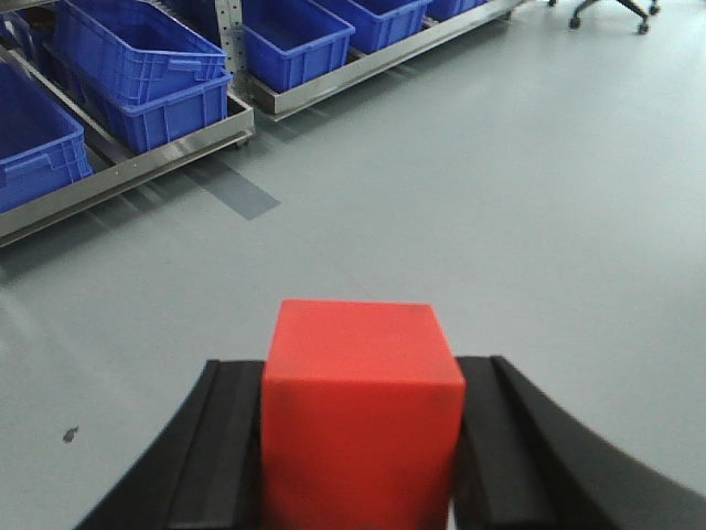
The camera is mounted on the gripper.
Prompt: What's the depth to the red cube at pixel [361, 409] (m)? Roughly is fine. Leave out the unit. (Use "skip" if it's out of view.)
Response: 0.1

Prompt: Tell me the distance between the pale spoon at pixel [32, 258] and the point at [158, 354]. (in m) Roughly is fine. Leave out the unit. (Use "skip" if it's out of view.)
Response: skip

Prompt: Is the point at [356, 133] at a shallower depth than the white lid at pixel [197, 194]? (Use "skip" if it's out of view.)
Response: skip

Prompt: Are the camera and the point at [76, 459] more than 0.5 m apart?
Response: yes

